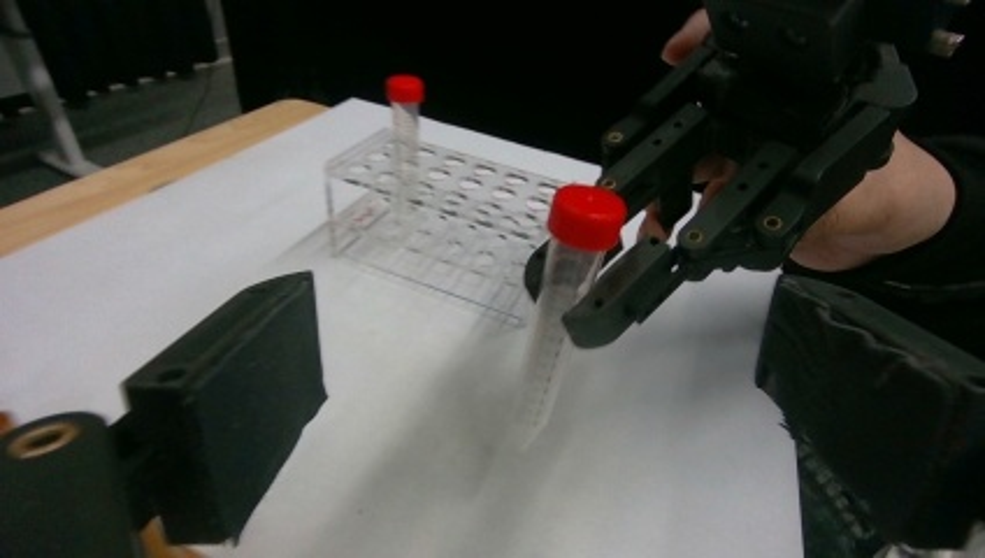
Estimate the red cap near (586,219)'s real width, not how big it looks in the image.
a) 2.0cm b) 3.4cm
a) 2.0cm
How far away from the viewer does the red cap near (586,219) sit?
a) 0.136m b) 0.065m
a) 0.136m
